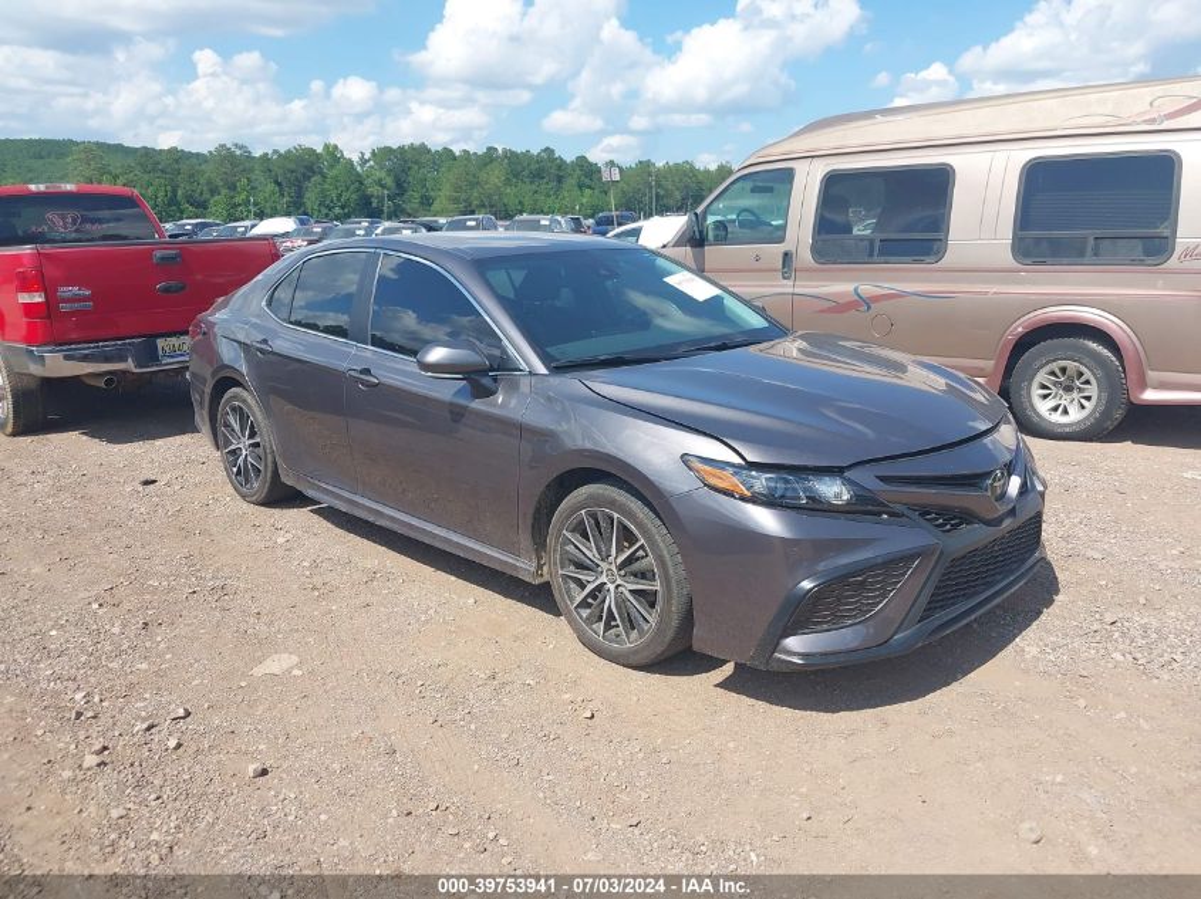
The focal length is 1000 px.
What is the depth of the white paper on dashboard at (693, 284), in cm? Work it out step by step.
Edges: (663, 279), (722, 293)
Physical size ≈ 31.0 cm
Size in pixels = √((722 − 663)² + (293 − 279)²) = 61 px
Depth = focal length × physical size ÷ size in pixels = 1000 × 31.0 ÷ 61 = 508.2 cm
